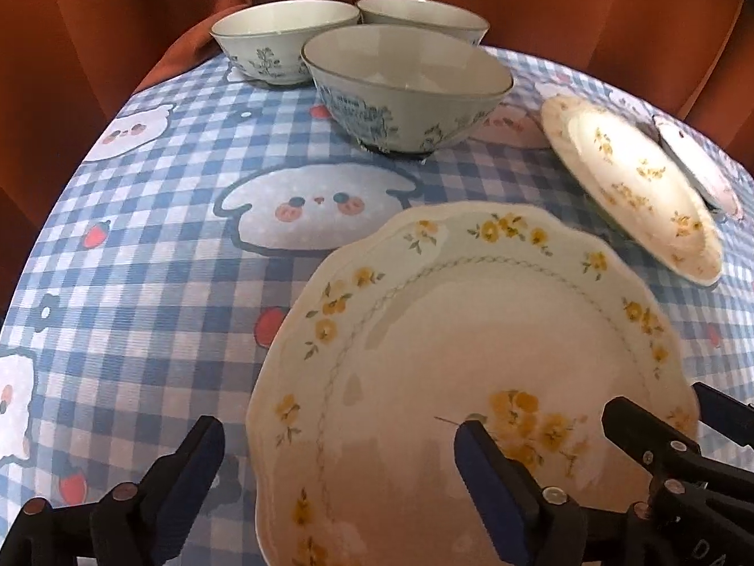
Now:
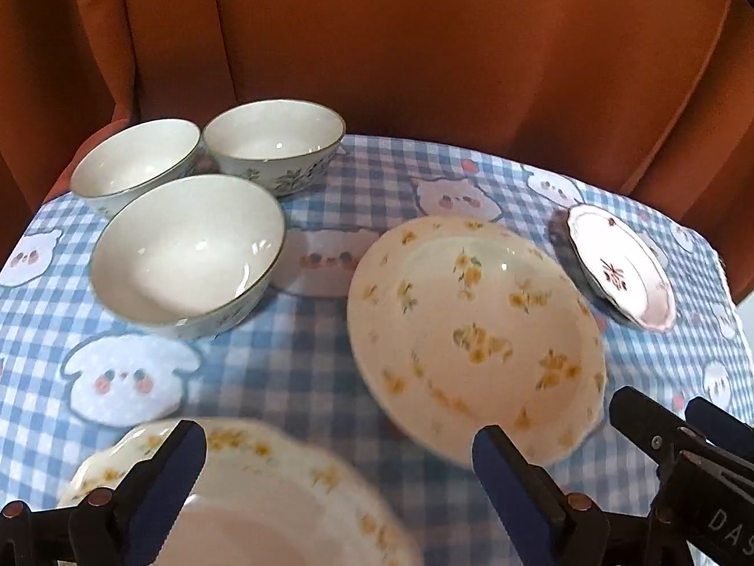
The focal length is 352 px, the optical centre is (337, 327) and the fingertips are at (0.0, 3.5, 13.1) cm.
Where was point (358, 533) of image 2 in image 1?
[624, 321]
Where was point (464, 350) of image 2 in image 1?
[623, 198]
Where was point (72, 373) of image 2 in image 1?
[236, 208]
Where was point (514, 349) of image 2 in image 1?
[652, 206]
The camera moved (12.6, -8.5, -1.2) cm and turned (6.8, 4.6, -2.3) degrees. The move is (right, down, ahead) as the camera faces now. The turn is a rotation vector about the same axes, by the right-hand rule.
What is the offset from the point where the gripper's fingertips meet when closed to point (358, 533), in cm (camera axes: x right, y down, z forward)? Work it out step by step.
Same point in image 1: (624, 321)
Lens distortion: too large to triangulate
Estimated depth ≈ 14.3 cm
Right of the camera ≈ 1.0 cm
Down from the camera ≈ 9.6 cm
From the fingertips = (right, down, depth) - fingertips = (1.0, 9.6, 14.3) - (0.0, 3.5, 13.1) = (1.0, 6.1, 1.2) cm
Would the fingertips close on that exact spot? no
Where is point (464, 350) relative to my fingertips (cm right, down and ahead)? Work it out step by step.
Same point in image 1: (623, 198)
Lens distortion: too large to triangulate
Estimated depth ≈ 23.7 cm
Right of the camera ≈ 9.0 cm
Down from the camera ≈ 1.6 cm
From the fingertips = (right, down, depth) - fingertips = (9.0, 1.6, 23.7) - (0.0, 3.5, 13.1) = (9.0, -1.9, 10.6) cm
Would the fingertips close on that exact spot? no
